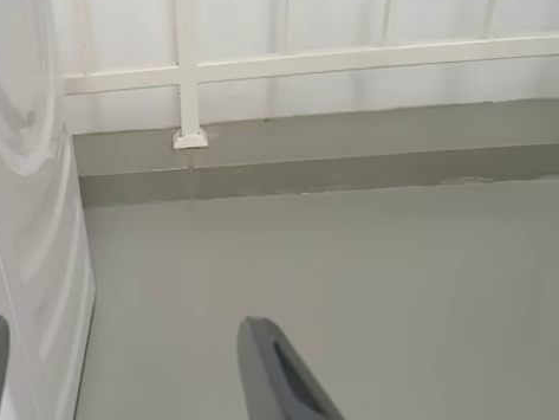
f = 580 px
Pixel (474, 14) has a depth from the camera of 139.1 cm.
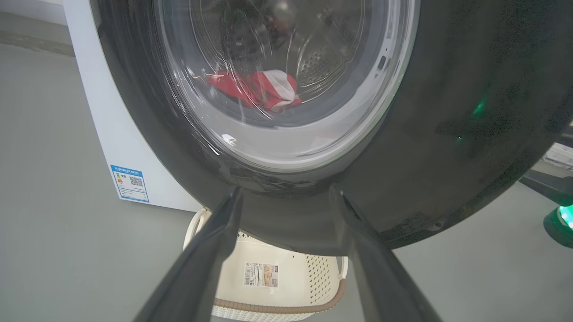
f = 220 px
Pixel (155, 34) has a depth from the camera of 30.0 cm.
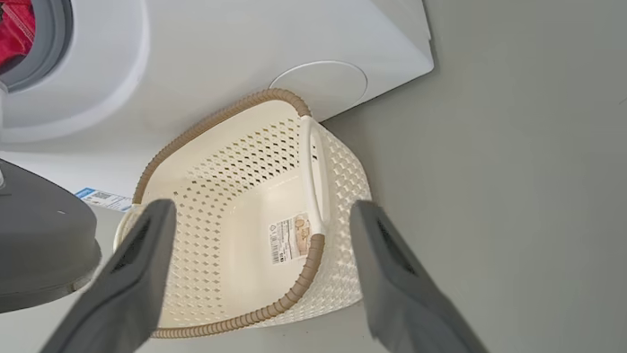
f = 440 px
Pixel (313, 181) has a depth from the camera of 38.3 cm.
